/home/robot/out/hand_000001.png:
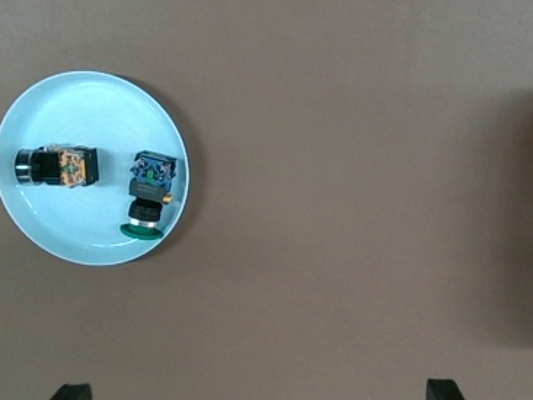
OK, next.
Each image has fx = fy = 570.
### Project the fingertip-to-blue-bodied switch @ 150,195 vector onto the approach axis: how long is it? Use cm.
Around 35.0 cm.

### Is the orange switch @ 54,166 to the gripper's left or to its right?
Left.

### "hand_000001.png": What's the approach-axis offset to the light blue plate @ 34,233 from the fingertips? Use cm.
Around 37.5 cm.

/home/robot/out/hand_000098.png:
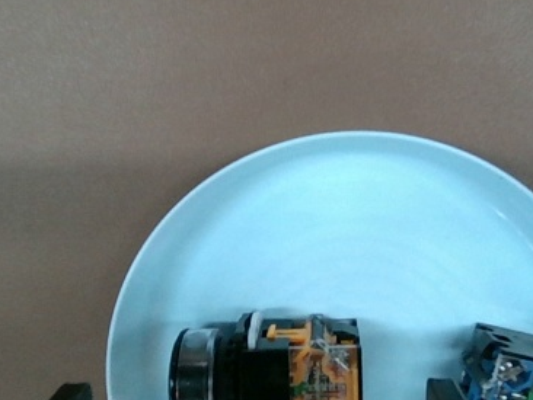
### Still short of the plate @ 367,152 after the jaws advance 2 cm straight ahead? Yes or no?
Yes.

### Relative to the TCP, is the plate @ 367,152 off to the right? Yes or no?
Yes.

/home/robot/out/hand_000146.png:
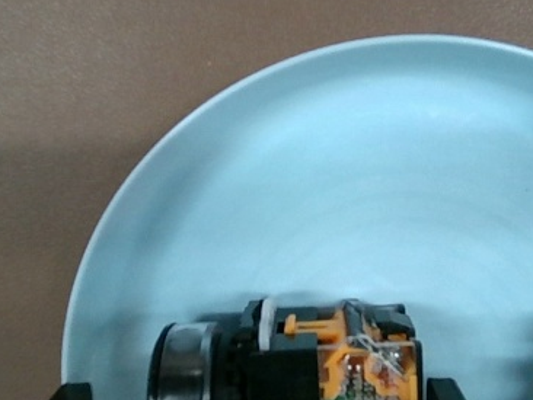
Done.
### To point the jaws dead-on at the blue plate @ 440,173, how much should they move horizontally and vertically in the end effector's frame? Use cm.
4.9 cm to the right and 6.4 cm up.

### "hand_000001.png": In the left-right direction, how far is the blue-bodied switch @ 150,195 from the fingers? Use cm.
12.5 cm to the left.

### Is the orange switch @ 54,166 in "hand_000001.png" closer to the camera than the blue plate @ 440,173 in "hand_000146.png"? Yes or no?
No.

